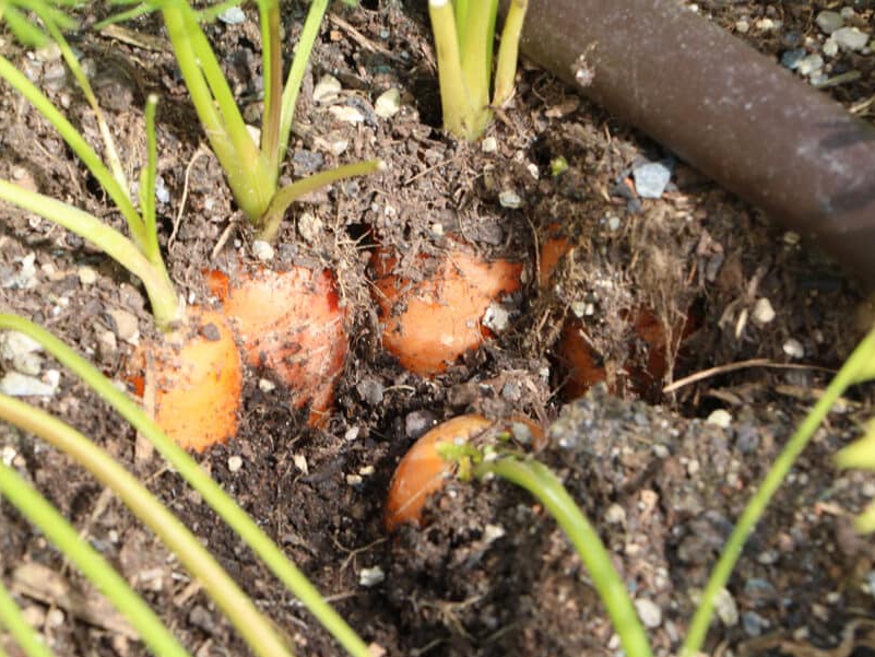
The distance separating pixel (738,95) and the carrot at (435,467) is roughly 3.7 inches.
The distance separating the small carrot at (288,329) and pixel (624,204) is roughly 3.0 inches.
Looking through the camera, the carrot at (435,467) is about 13.3 inches away.
From the viewpoint of this photo, the small carrot at (288,329) is 14.4 inches away.
The photo places pixel (738,95) at a depth of 13.0 inches.
A straight line from pixel (742,153) to pixel (219,324) would be 4.4 inches long.
From the lens, pixel (742,153) is about 12.9 inches away.
The distance from the camera to pixel (219,324) comes out to 14.1 inches.
